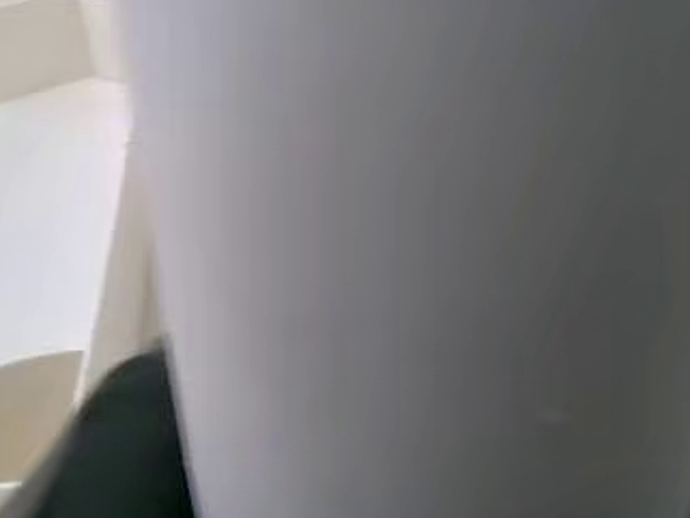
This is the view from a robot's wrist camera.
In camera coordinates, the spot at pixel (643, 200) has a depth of 4.9 cm.
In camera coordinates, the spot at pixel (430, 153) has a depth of 4.8 cm.
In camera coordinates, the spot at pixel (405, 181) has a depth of 4.9 cm.
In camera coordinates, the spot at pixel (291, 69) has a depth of 4.7 cm.
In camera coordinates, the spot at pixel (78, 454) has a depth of 6.5 cm.
